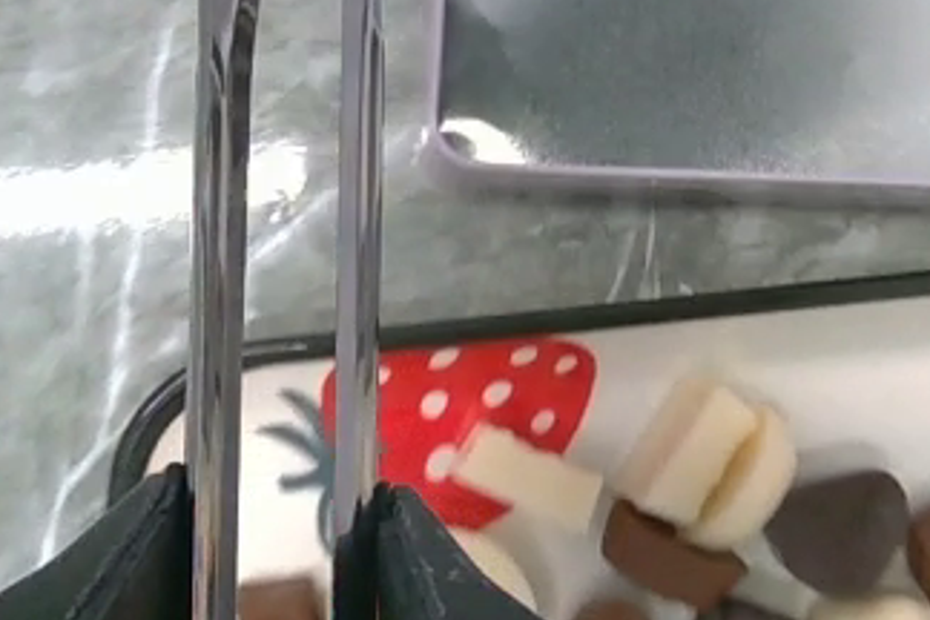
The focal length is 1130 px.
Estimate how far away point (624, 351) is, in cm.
28.8
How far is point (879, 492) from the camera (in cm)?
27.8
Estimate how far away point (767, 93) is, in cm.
29.2
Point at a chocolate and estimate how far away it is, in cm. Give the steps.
Pixel: (836, 532)
Edges: (807, 581), (871, 472)
Apparent size = sqrt((871 - 807)^2 + (581 - 472)^2) = 126 px
True size ≈ 3.1 cm
Distance from the camera = focal length * true size / apparent size = 1130 * 3.1 / 126 = 27.8 cm
